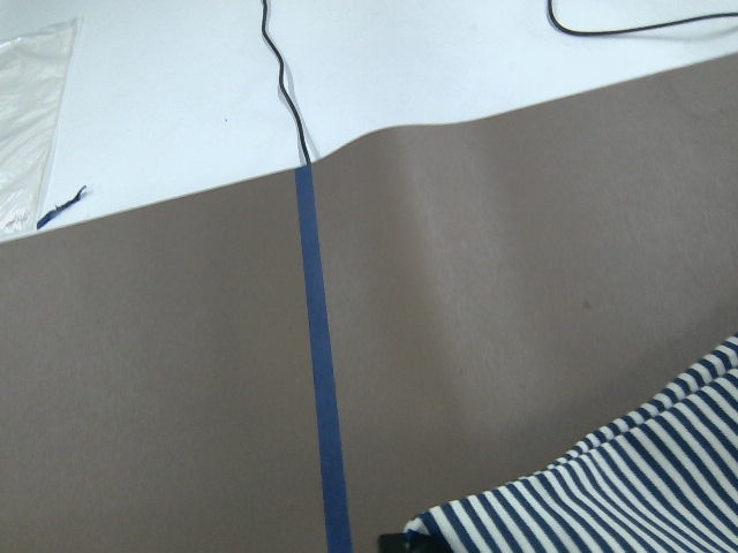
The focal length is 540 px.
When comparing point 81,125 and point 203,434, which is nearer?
point 203,434

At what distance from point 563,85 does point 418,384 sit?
316 mm

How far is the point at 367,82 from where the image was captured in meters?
0.49

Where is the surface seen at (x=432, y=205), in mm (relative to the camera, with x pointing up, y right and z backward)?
(39, 34, -284)

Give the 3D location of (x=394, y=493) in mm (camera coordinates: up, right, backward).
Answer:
(-88, 10, -219)

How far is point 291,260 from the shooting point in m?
0.28

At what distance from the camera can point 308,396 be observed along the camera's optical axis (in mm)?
247

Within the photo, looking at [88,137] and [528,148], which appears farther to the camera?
[88,137]

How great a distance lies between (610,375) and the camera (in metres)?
0.23

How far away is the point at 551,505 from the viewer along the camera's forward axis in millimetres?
204

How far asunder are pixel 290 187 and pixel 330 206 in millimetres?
30

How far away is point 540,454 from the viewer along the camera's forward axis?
21.8cm

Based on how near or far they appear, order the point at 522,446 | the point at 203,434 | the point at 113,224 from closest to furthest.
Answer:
the point at 522,446 < the point at 203,434 < the point at 113,224

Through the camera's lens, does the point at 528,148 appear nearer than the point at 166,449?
No

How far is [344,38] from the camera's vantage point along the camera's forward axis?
52.6 cm

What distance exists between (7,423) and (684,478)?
1.049 ft

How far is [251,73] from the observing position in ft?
1.74

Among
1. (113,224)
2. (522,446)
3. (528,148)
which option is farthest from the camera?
(113,224)

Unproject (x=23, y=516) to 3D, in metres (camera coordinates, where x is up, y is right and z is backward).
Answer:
(-0.112, -0.163, -0.251)

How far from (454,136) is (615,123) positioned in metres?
0.09

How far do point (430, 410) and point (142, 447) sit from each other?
0.14 metres

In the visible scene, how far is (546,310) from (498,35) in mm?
334

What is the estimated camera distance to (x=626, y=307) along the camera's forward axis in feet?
0.79
